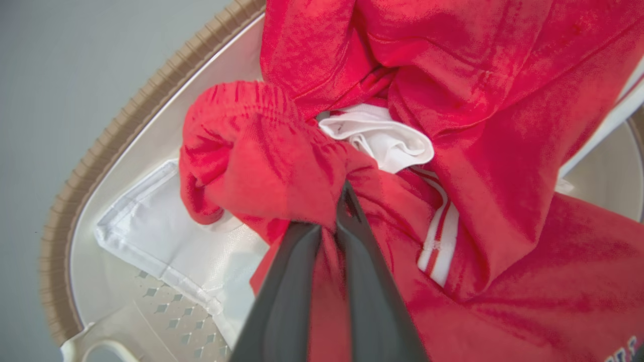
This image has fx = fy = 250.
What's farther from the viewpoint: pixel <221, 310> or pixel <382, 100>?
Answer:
pixel <221, 310>
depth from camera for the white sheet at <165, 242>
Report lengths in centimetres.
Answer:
16.0
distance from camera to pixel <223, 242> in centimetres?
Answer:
19.6
